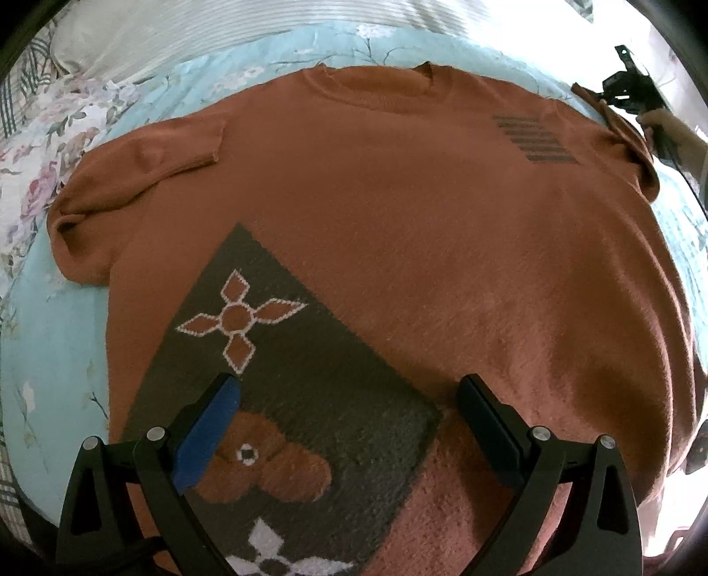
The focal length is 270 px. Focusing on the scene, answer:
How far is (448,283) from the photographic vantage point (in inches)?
5.61

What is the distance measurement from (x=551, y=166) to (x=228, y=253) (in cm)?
27.5

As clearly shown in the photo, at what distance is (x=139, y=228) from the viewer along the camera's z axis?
0.167 metres

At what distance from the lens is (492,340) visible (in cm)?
12.7

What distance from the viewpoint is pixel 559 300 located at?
5.32 inches

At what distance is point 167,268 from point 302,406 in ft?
0.408

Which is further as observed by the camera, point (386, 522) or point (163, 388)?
point (163, 388)

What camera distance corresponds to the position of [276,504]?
96 millimetres

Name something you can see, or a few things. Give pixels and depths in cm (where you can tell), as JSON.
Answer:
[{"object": "pale blue floral bedspread", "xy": [53, 337]}, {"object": "rust-orange sweater", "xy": [398, 231], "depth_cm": 15.6}, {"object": "white-outlined four-petal flower", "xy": [239, 317], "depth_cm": 13.7}, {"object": "grey diagonal panel", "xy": [310, 381], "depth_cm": 12.2}]

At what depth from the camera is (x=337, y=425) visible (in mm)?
112

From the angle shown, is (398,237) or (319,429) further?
(398,237)

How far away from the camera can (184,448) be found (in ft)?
0.206

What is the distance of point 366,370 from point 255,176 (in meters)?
0.154

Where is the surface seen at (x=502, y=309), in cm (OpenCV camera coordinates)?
(8.6, 0.7, 13.5)

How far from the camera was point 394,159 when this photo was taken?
180 mm

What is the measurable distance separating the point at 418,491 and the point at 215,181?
23.7 centimetres

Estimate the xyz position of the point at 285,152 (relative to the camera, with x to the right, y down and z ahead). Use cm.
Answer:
(-4.9, -11.3, 18.7)

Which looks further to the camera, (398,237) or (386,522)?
(398,237)
